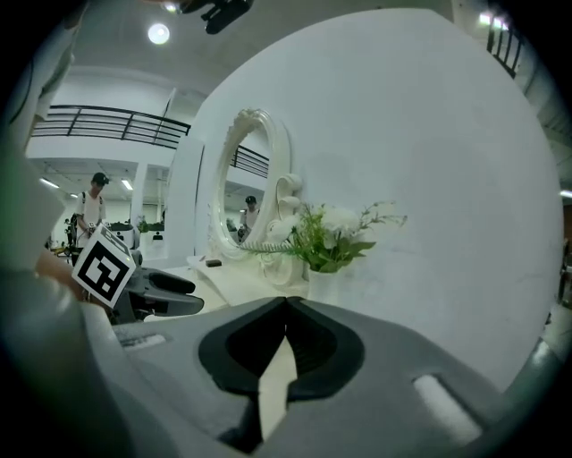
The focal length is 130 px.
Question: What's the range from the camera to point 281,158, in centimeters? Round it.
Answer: about 39 cm

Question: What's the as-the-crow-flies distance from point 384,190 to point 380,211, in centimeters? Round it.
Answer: about 8 cm

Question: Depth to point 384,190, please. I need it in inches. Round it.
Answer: about 10 in

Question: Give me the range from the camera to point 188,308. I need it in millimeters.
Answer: about 161 mm

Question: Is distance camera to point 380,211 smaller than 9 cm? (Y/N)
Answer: N

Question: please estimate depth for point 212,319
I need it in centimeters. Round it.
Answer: about 6 cm

